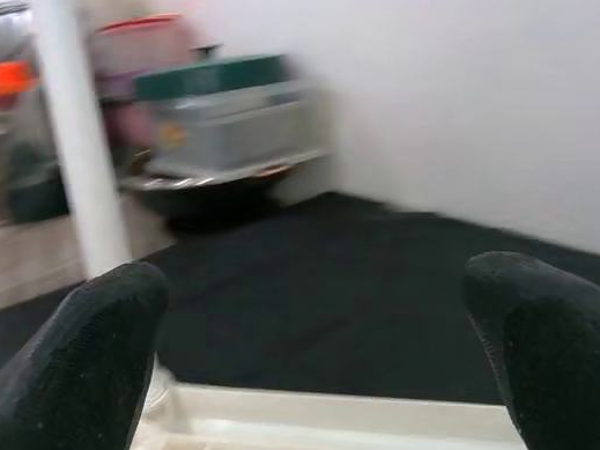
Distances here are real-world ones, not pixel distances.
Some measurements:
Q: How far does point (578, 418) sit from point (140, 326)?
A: 7.1cm.
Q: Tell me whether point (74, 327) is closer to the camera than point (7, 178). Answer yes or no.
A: Yes.
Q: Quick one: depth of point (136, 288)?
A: 8.4cm.
